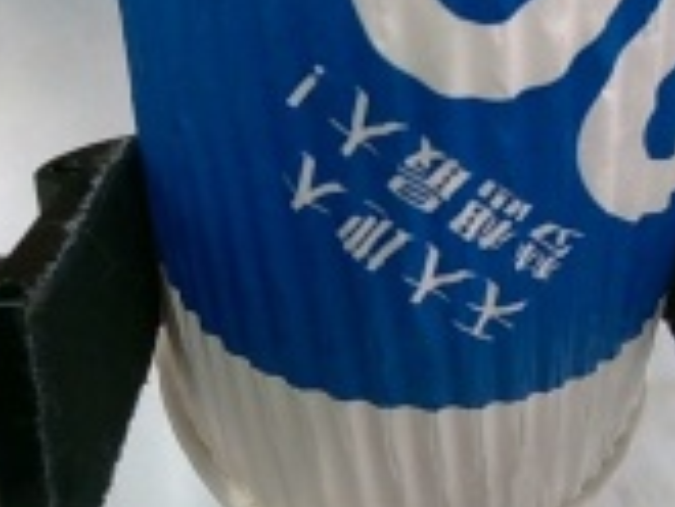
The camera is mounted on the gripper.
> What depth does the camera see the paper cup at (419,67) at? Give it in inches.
2.8 in.
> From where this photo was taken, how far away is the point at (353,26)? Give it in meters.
Maybe 0.070 m.
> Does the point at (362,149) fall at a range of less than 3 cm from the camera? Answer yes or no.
No
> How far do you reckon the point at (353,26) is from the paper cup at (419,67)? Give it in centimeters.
Roughly 0.6 cm in a straight line.
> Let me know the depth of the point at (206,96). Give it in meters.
Around 0.079 m.
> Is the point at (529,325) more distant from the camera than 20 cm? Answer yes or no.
No
